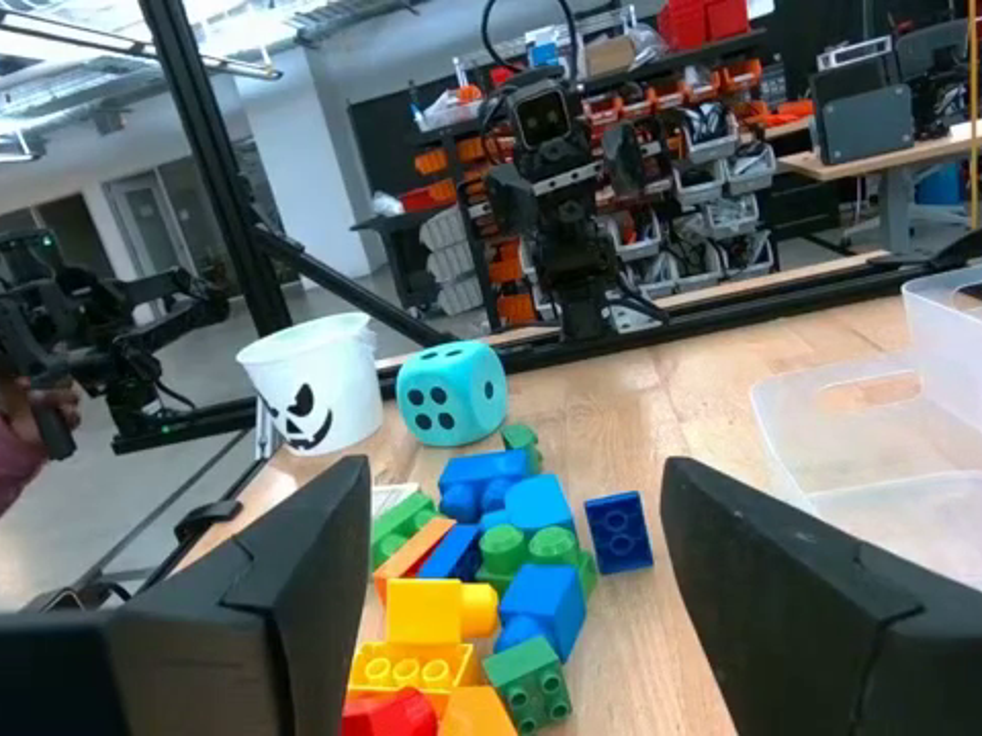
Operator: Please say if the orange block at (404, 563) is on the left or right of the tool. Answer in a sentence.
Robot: In the photo, the orange block at (404, 563) is found to the left of the gripper.
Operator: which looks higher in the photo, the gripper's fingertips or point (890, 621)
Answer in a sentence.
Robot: The gripper's fingertips are higher in the photo.
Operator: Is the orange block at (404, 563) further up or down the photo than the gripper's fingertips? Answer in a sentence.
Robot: In the photo, the orange block at (404, 563) appears further down.
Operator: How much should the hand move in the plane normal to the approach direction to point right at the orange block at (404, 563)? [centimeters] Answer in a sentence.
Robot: The alignment correction needed for the orange block at (404, 563) in the tool frame is 4.7 cm left and 19.0 cm down.
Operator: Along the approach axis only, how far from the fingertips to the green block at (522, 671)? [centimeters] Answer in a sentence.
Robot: The green block at (522, 671) lies ahead of the gripper tips, along the gripper axis, by 13.5 cm.
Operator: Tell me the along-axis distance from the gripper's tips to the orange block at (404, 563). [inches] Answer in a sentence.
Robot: The gripper's remaining advance to be level with the orange block at (404, 563) is 9.2 in.
